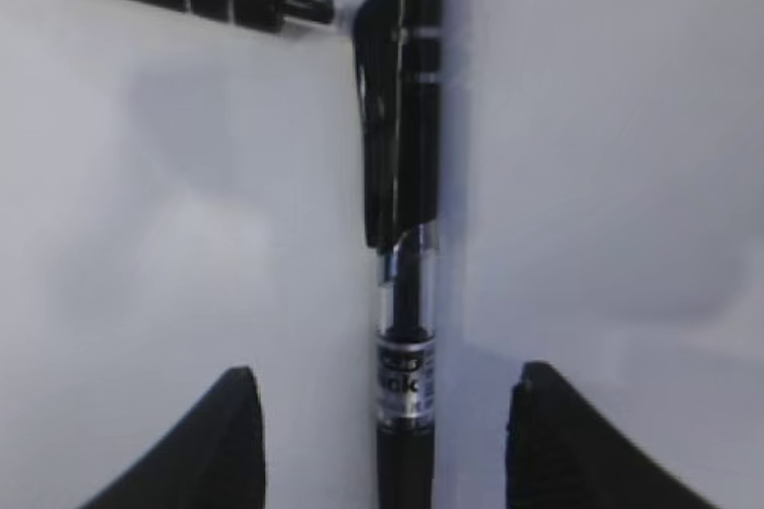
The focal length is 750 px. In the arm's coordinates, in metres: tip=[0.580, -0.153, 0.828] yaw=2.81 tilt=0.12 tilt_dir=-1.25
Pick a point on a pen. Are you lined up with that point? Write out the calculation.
Pen: at (397, 23)
Going straight down, the gripper lands at: (389, 320)
Offset right in the image ≈ 0.001 m
Offset up in the image ≈ 0.055 m
Image right, in the arm's axes = (cos(yaw), sin(yaw)) = (cos(2.81), sin(2.81)) = (-0.946, 0.326)
Image up, in the arm's axes = (-sin(yaw), cos(yaw)) = (-0.326, -0.946)
Move = offset right × image right + offset up × image up = 0.001 × (-0.946, 0.326) + 0.055 × (-0.326, -0.946) = (-0.019, -0.052) m
Target = tip + move = (0.580, -0.153) + (-0.019, -0.052) = (0.561, -0.205) m
Distance to move = √((-0.019)² + (-0.052)²) = 0.055 m
Lined up (within 0.02 m)? 0.055 ≥ 0.02, so no
